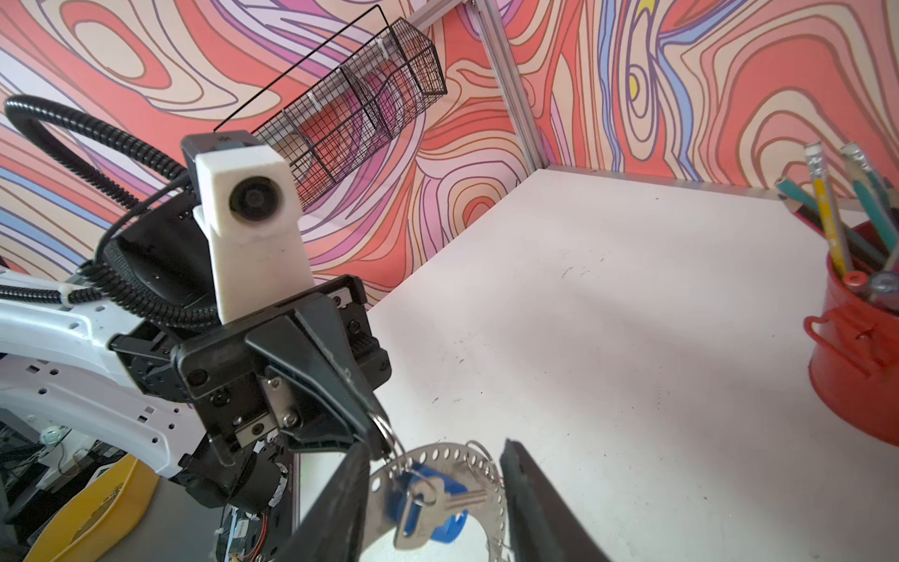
Query: how to center the jaws on the key? left or right, up or down, how much
[m]
Result: 0.005 metres to the right / 0.031 metres down.
Query: Find the depth of the key. [m]
Result: 0.112 metres.
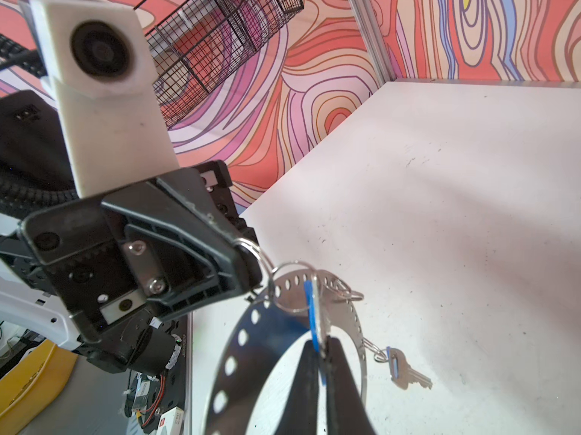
Query: how to center the jaws on the key? left or right, up or down, how much
[m]
Result: 0.089 metres to the right / 0.162 metres down.
Query: Find the depth of the key. [m]
Result: 0.248 metres.
